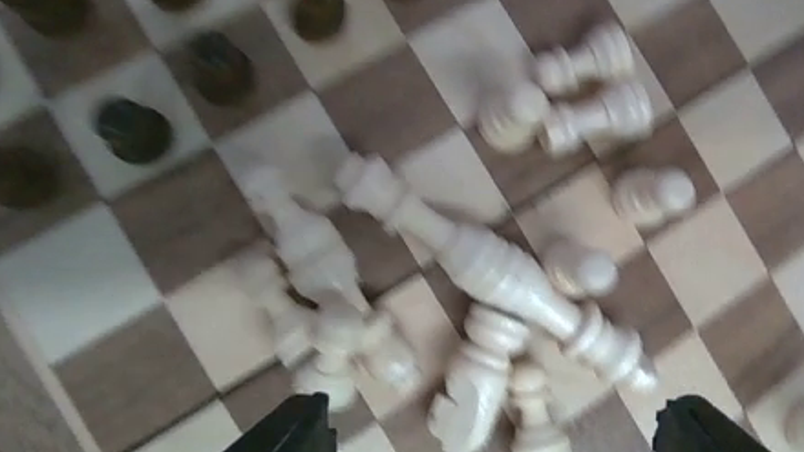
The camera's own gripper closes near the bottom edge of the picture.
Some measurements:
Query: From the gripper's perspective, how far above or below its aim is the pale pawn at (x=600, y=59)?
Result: 18 mm up
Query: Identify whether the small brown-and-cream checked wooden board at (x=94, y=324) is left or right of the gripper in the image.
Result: Left
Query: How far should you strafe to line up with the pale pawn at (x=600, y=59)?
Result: 29 mm to the right
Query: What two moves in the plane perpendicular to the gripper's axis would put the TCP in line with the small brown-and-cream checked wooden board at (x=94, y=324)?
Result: 103 mm to the left and 37 mm down
